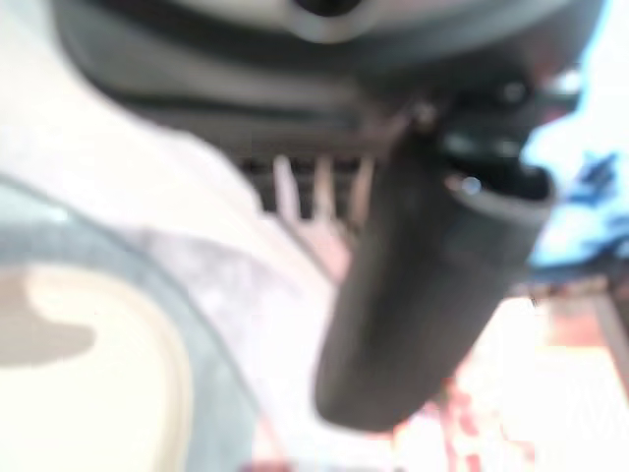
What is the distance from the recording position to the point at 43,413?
0.14 metres

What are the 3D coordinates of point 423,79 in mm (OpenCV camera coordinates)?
(15, -26, 46)

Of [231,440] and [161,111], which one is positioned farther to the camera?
[231,440]

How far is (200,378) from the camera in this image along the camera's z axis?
286 mm

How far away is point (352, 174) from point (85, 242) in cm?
18.7

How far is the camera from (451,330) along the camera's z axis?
63mm

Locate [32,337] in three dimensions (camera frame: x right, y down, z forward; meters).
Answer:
(-0.144, 0.044, 0.144)

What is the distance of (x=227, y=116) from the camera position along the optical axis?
0.05 meters

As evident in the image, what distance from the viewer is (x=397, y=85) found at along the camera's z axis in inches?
1.84

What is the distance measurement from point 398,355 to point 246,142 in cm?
5.9

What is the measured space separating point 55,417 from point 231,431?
196 millimetres

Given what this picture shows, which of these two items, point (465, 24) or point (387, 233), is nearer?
point (465, 24)

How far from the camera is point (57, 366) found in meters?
0.15

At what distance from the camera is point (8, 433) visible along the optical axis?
12.9 cm

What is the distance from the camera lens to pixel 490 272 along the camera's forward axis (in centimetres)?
5.4

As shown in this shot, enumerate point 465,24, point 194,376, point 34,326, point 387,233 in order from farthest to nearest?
point 194,376, point 34,326, point 387,233, point 465,24

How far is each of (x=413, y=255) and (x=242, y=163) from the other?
0.09m

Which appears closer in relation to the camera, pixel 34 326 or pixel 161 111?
pixel 161 111

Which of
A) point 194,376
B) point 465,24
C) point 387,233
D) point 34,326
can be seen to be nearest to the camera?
point 465,24

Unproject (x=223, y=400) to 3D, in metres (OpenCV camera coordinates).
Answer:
(-0.110, 0.159, 0.312)

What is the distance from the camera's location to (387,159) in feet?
0.21
